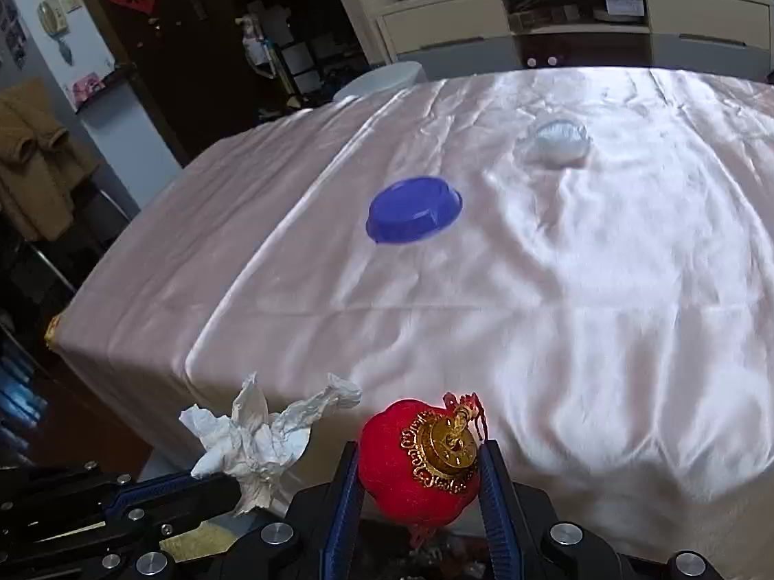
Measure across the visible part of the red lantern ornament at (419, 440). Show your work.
True span ≈ 3.4 cm
Edges: (393, 403), (465, 506)
Span in pixels = √((465 - 393)² + (506 - 403)²) = 126 px
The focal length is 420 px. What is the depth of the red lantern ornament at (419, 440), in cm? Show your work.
Depth = focal length × true span / span in pixels = 420 × 3.4 / 126 = 11.3 cm
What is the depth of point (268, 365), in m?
0.256
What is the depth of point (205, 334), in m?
0.297
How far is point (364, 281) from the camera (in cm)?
28.0
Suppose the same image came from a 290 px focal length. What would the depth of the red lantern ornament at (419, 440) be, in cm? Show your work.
Depth = focal length × true span / span in pixels = 290 × 3.4 / 126 = 7.8 cm
